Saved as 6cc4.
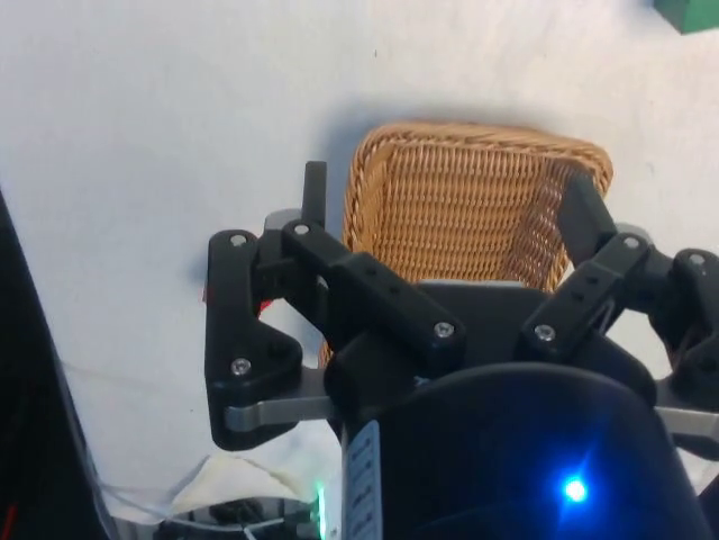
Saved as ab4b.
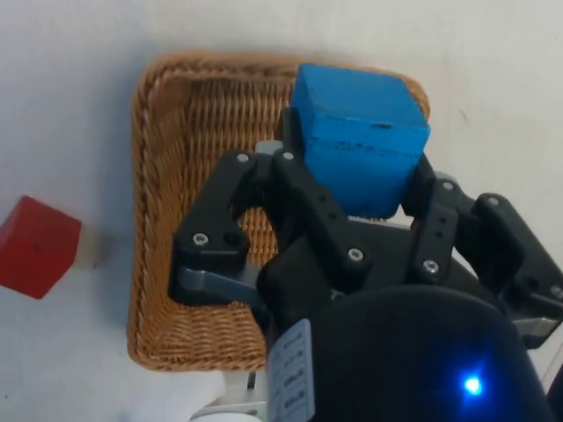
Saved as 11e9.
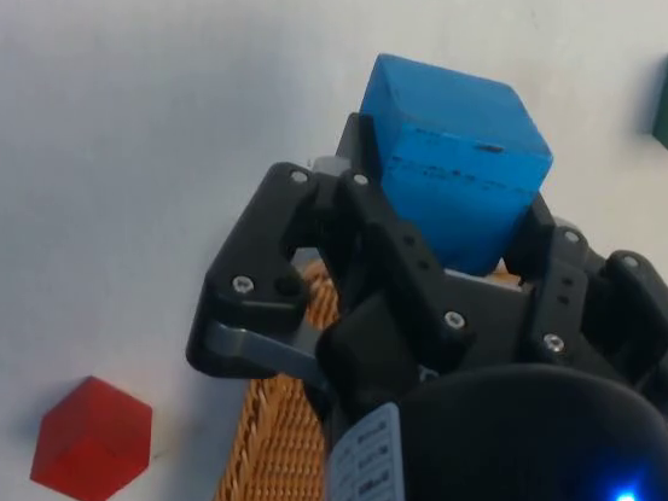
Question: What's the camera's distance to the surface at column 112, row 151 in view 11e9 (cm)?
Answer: 38.0

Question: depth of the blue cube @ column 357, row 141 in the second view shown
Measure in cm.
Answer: 19.0

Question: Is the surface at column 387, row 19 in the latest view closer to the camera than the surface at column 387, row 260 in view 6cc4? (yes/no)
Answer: yes

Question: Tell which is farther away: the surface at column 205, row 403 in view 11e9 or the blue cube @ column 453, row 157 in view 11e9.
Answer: surface at column 205, row 403 in view 11e9

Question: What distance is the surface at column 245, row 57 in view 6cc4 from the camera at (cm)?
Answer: 49.4

